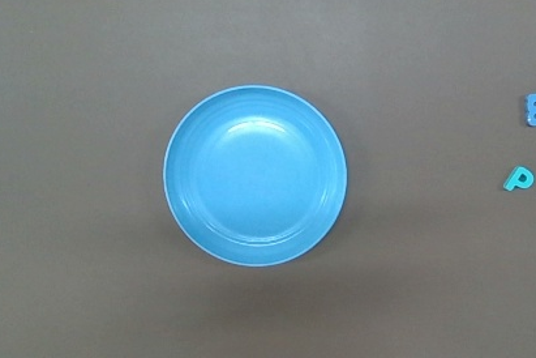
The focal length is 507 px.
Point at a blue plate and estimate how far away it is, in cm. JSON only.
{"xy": [254, 175], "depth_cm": 56.7}
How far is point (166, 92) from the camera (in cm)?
55.0
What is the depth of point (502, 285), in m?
0.612
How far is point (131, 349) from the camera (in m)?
0.601
